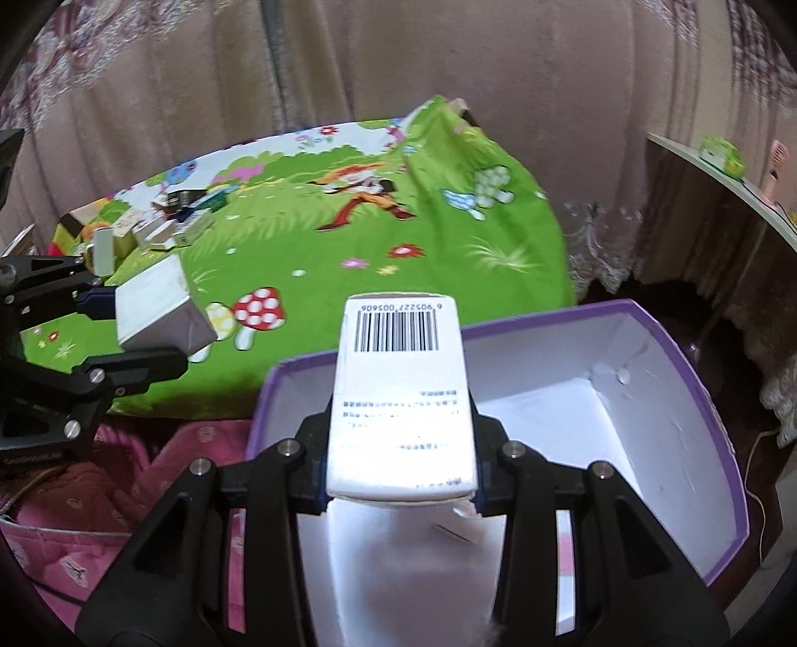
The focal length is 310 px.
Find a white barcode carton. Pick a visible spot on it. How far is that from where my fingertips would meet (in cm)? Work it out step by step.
Where the fingertips would meet: pixel (405, 395), depth ≈ 12.9 cm
White barcode carton: pixel (401, 393), depth ≈ 8.6 cm
Ahead = object depth - fingertip depth = 8.6 - 12.9 = -4.3 cm
Right of the fingertips ≈ -0.2 cm
Down from the fingertips ≈ -1.3 cm
Distance = sqrt(ahead^2 + right^2 + down^2) = sqrt((-4.3)^2 + (-0.2)^2 + (-1.3)^2) = 4.5 cm
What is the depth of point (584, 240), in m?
0.780
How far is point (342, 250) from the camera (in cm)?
30.8
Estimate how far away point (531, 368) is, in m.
0.260
